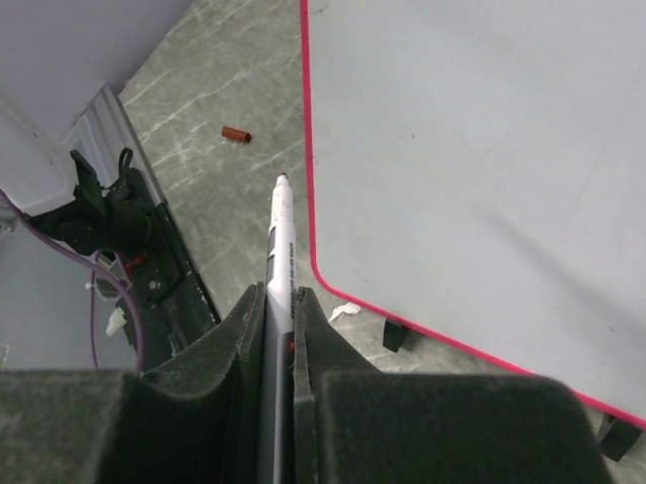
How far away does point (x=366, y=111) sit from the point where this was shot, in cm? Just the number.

28.3

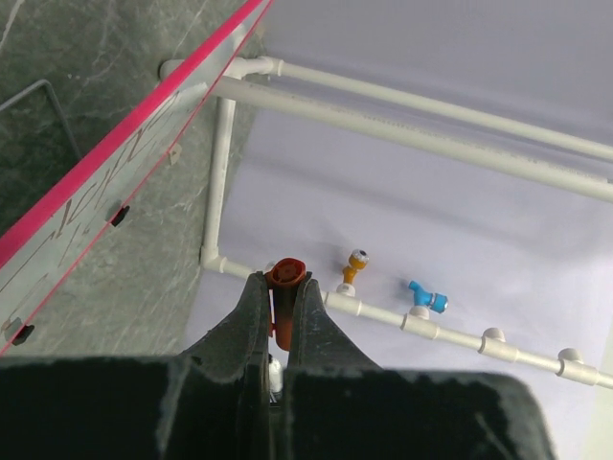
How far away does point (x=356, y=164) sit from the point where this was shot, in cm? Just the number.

94.5

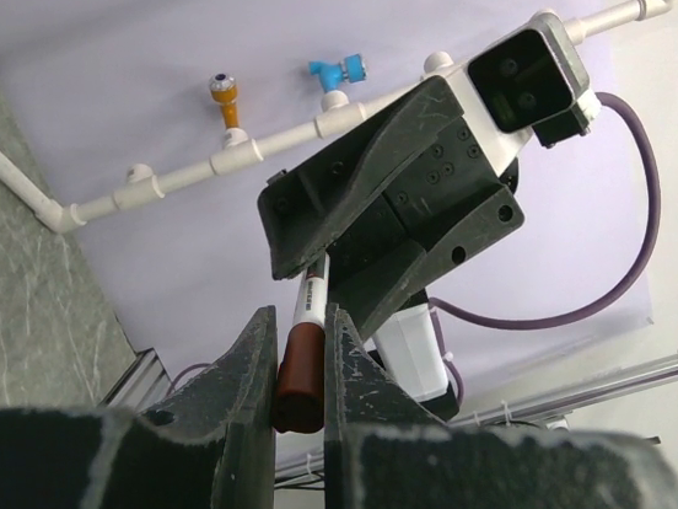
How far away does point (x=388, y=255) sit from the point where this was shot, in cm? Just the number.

24.4

